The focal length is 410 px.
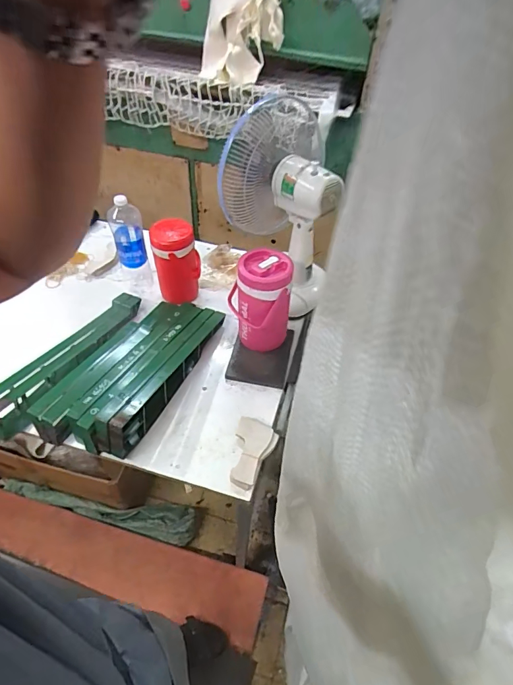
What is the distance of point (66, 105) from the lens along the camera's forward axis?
0.523 ft

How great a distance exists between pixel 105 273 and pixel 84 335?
0.295 m

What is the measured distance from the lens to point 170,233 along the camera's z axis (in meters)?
1.110

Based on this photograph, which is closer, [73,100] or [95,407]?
[73,100]

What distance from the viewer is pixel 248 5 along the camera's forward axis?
1838 mm

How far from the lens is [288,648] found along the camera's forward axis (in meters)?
1.232

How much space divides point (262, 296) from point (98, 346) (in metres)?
0.444

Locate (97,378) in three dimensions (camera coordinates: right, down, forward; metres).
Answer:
(-0.373, 0.084, 0.971)

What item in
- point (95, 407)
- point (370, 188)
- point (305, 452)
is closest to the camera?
point (370, 188)

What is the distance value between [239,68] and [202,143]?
402mm

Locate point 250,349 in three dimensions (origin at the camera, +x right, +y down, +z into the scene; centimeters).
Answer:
(-1.5, 1.9, 111.4)

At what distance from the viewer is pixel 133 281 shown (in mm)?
1308

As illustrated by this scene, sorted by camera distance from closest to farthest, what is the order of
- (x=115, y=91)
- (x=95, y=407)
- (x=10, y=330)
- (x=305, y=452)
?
(x=305, y=452)
(x=95, y=407)
(x=10, y=330)
(x=115, y=91)

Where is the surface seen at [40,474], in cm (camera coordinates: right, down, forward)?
(-76.7, 46.7, 146.7)

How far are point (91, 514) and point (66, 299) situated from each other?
74.7 centimetres

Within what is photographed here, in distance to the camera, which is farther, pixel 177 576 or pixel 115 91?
pixel 115 91

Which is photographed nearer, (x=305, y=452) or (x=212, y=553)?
(x=305, y=452)

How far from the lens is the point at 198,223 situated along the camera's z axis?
2.515 meters

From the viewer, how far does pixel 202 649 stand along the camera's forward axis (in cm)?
116.7

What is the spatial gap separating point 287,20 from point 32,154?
247.2cm

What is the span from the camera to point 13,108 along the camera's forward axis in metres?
0.160

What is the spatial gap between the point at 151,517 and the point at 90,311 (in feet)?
2.450

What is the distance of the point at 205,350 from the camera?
3.837ft
